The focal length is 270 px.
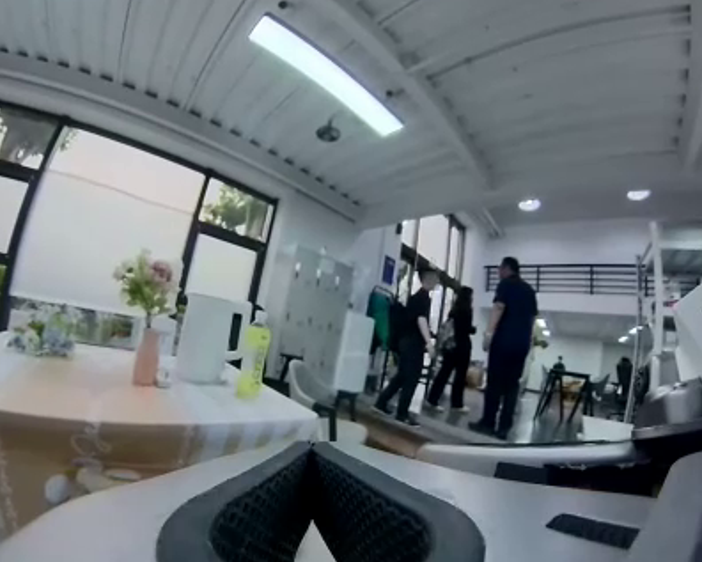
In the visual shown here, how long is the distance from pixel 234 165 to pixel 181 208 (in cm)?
76.9

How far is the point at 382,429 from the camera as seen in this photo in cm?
244.9

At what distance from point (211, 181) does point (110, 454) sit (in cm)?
318.4

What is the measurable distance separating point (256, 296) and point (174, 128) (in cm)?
207.3

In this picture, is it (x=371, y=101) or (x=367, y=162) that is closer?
(x=371, y=101)

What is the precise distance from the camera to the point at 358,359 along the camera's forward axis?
10.929 ft

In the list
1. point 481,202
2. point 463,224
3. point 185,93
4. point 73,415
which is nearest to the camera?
point 73,415

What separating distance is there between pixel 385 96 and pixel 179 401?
2.48 metres

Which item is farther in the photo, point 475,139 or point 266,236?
point 266,236

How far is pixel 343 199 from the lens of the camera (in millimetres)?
3795

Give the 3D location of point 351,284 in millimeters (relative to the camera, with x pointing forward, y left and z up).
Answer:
(3368, -14, -43)

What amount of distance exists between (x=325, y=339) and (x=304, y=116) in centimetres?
234.4

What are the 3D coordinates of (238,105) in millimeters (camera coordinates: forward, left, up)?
(2237, 1009, 1736)

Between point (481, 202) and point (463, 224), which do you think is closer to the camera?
point (481, 202)

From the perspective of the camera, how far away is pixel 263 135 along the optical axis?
8.787 ft

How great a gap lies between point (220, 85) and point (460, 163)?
2418 millimetres

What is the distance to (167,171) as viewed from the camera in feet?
8.04

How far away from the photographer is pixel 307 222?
11.237 ft

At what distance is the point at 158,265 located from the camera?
556 mm

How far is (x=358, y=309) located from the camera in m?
3.72

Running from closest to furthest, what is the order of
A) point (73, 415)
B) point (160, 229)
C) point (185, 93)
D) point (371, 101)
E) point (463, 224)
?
point (73, 415) → point (371, 101) → point (185, 93) → point (160, 229) → point (463, 224)

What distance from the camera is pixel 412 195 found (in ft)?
11.35

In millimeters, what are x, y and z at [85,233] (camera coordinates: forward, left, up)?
(1819, 2491, 556)
